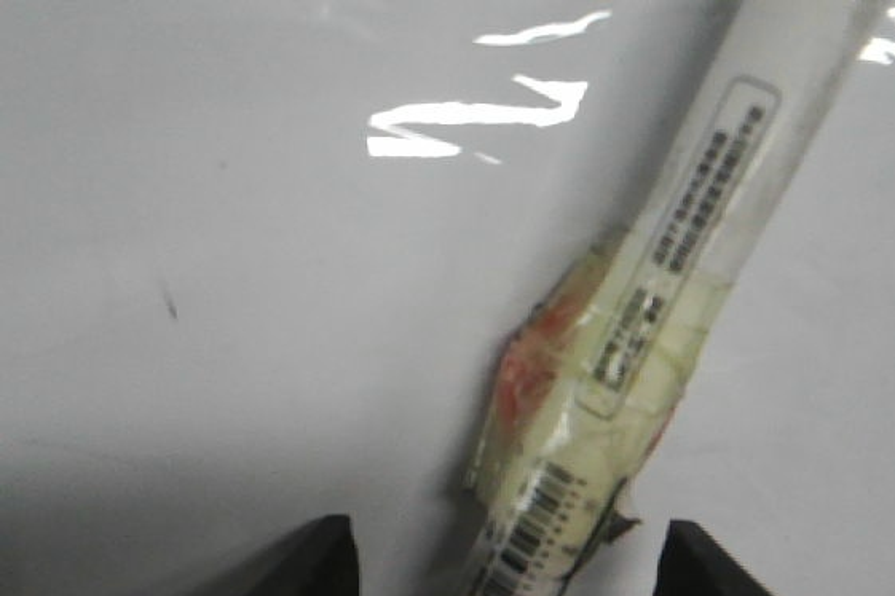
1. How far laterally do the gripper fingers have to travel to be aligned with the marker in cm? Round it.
1 to the right
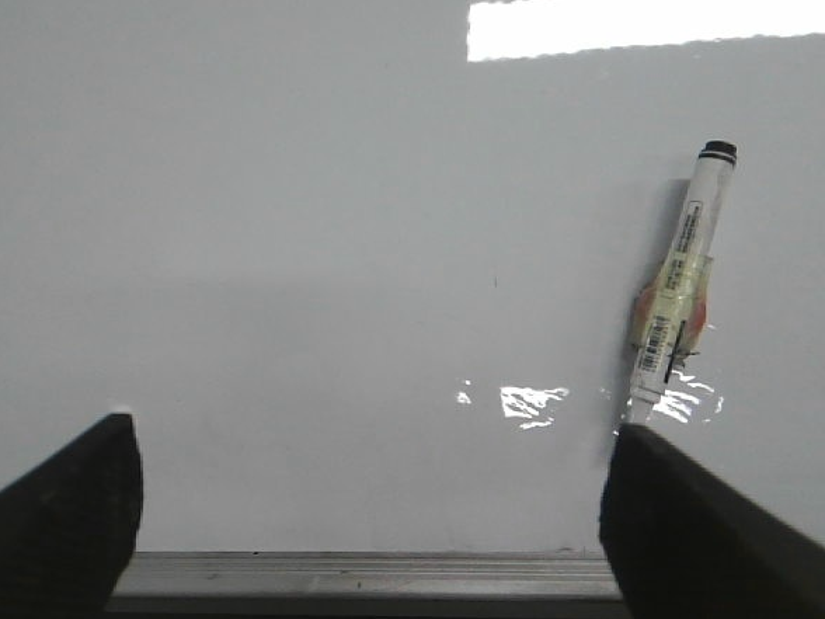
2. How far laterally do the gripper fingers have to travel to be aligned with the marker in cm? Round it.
13 to the right
